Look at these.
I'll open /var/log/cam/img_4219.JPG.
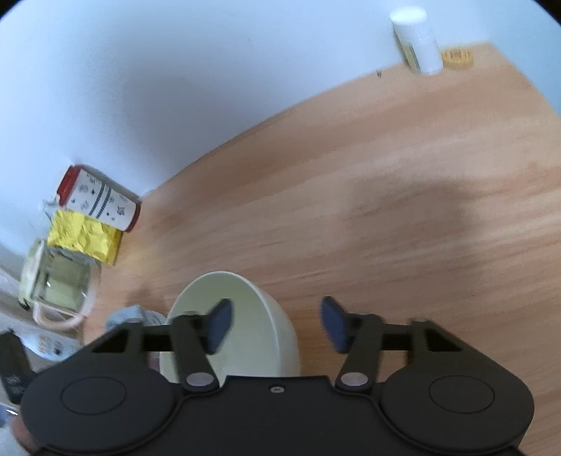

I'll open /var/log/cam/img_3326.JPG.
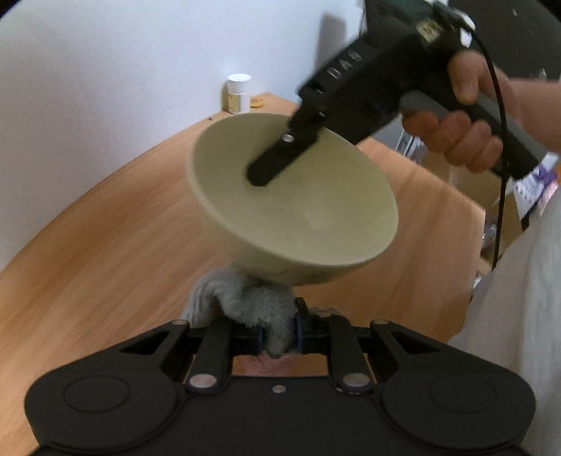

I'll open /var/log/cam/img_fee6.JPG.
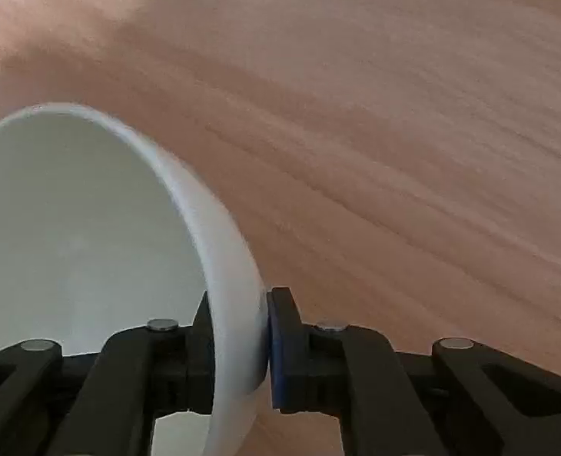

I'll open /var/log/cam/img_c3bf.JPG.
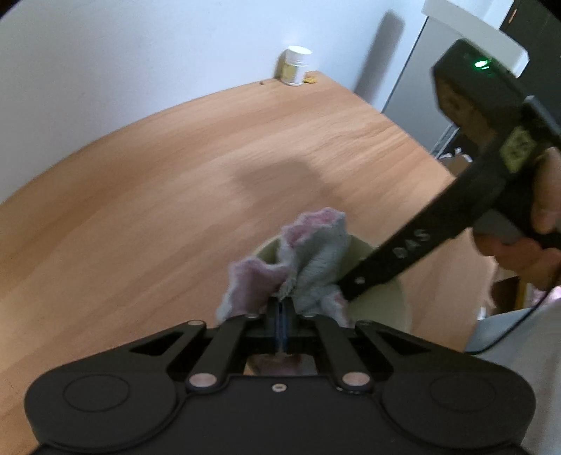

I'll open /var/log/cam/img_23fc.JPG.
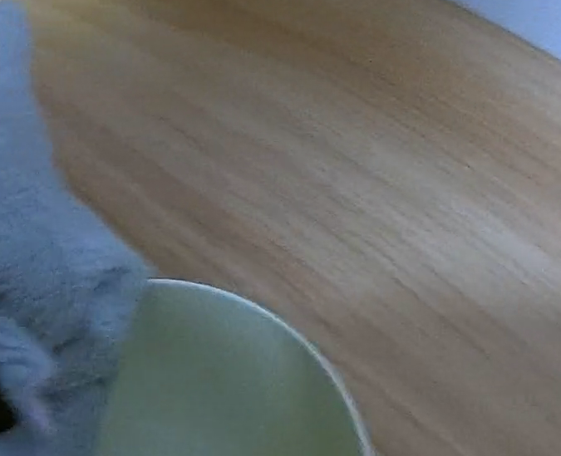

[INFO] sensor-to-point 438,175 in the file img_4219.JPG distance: 172 mm
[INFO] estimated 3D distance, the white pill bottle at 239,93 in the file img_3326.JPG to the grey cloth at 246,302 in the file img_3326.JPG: 430 mm
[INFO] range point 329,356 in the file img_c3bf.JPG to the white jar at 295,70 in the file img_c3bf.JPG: 457 mm
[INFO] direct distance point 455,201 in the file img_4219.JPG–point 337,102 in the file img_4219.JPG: 180 mm
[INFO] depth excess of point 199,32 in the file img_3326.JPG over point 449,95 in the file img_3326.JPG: 159 mm
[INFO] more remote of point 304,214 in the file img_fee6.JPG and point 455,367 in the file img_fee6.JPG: point 304,214 in the file img_fee6.JPG
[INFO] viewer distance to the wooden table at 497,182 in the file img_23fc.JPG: 265 mm
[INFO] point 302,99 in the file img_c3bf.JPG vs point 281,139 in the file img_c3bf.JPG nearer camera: point 281,139 in the file img_c3bf.JPG
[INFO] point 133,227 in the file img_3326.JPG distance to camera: 280 mm
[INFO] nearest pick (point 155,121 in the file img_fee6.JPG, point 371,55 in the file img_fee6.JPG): point 371,55 in the file img_fee6.JPG
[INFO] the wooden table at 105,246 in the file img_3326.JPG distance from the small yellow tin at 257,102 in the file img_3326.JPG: 383 mm
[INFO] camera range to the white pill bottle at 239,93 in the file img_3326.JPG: 417 mm
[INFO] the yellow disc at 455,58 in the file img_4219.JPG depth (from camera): 181 mm
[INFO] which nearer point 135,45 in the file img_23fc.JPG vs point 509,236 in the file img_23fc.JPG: point 509,236 in the file img_23fc.JPG
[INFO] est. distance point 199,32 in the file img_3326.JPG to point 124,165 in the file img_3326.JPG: 238 mm
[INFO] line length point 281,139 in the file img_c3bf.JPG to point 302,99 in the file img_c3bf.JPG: 127 mm
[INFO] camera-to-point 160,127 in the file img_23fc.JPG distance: 296 mm
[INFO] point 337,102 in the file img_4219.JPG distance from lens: 265 mm
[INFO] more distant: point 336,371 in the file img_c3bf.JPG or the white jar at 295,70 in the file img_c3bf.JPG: the white jar at 295,70 in the file img_c3bf.JPG
